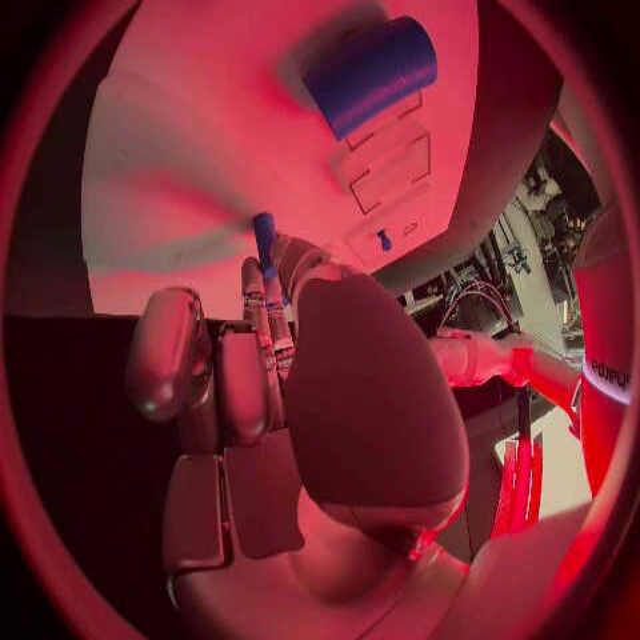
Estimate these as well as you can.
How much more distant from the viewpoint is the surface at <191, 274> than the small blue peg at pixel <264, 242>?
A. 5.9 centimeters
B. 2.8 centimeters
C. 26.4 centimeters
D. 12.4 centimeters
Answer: B. 2.8 centimeters
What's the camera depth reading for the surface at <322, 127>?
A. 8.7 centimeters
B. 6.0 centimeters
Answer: A. 8.7 centimeters
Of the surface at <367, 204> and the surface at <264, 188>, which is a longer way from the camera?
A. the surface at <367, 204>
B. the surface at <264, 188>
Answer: A. the surface at <367, 204>
